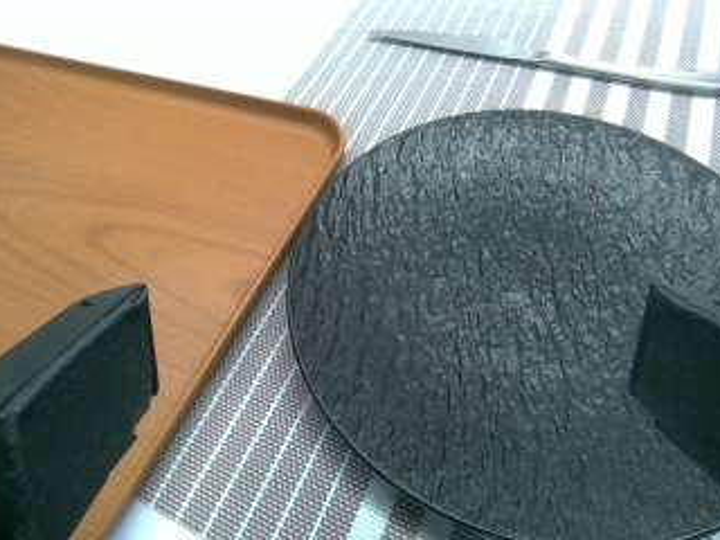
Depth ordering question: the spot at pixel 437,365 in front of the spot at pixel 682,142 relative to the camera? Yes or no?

yes

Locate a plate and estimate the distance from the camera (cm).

545,327, 21.1 centimetres

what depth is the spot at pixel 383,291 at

around 22.3 centimetres

